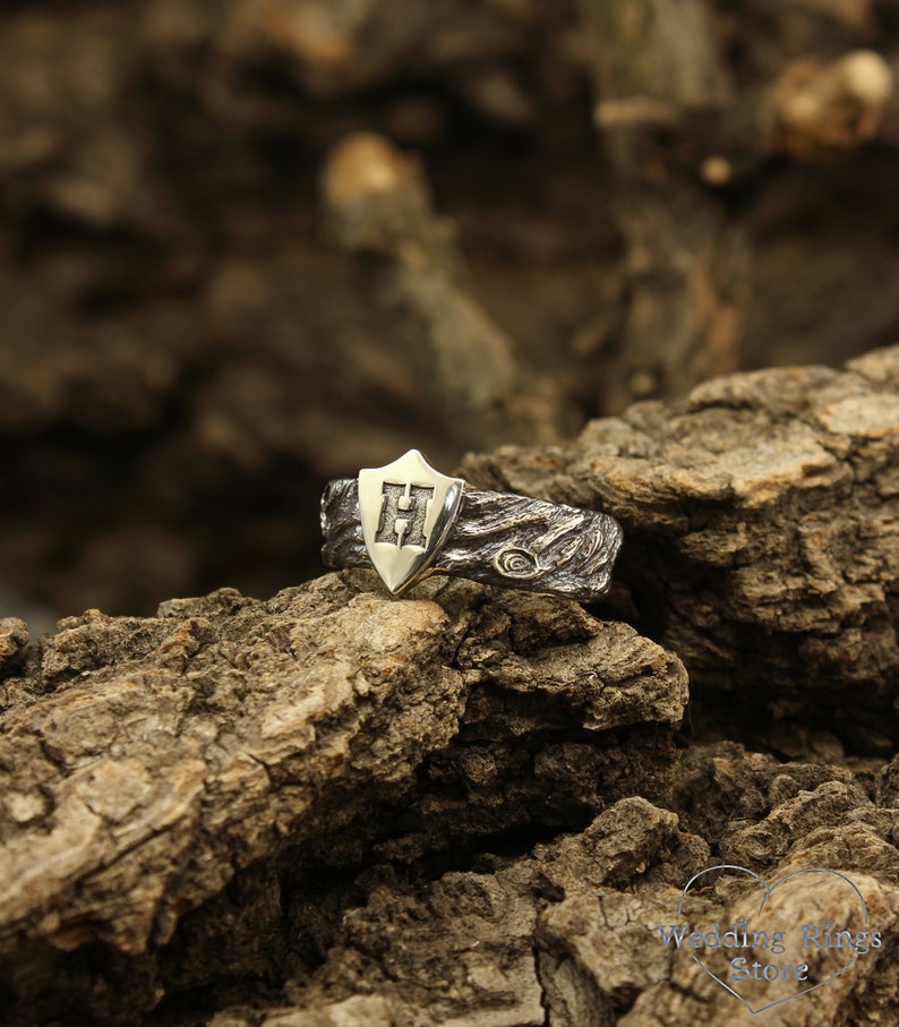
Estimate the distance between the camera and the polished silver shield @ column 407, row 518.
11.5 centimeters.
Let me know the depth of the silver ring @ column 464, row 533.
11.5 centimeters.
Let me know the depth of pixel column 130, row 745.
9.8 centimeters.
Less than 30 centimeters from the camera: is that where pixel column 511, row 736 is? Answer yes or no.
Yes.
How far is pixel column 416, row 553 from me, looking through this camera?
11.3 centimeters.
